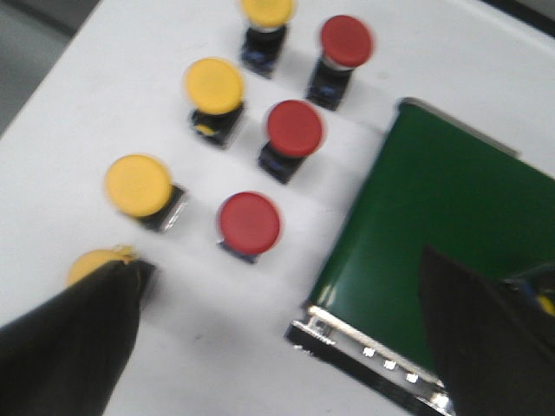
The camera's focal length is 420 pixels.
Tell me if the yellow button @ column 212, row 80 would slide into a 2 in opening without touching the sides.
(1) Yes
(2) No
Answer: (1)
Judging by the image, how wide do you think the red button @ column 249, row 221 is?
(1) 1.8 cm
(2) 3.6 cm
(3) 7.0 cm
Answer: (2)
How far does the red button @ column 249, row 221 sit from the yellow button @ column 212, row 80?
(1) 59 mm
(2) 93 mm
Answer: (2)
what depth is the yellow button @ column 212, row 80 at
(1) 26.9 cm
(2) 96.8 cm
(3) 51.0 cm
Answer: (1)
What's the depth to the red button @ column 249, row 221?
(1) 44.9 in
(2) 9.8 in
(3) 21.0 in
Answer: (2)
